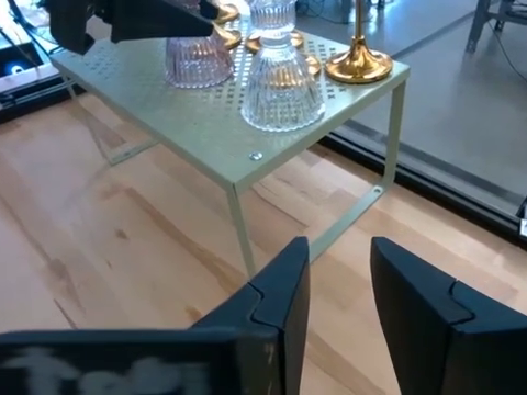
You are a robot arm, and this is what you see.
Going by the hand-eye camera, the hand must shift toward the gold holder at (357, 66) up.
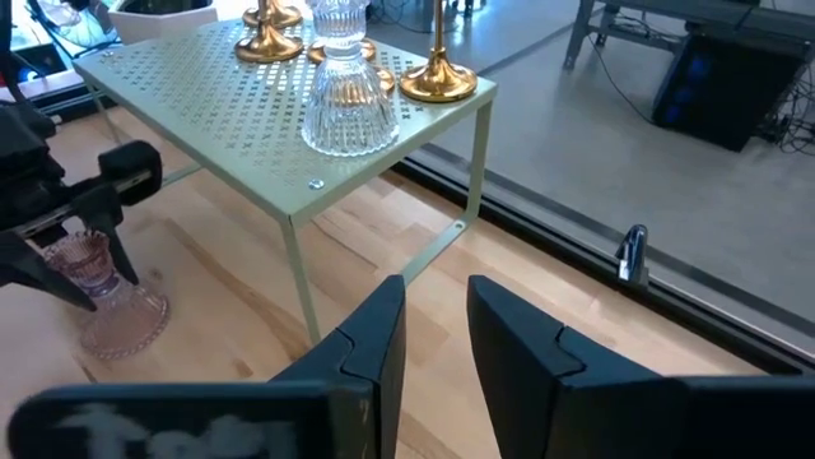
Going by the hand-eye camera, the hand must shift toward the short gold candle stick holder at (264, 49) up.
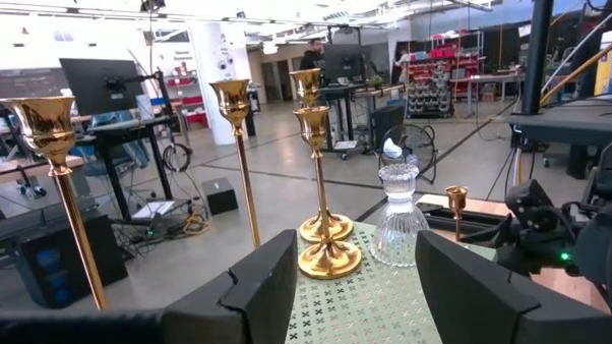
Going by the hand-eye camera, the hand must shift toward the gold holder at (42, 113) up.
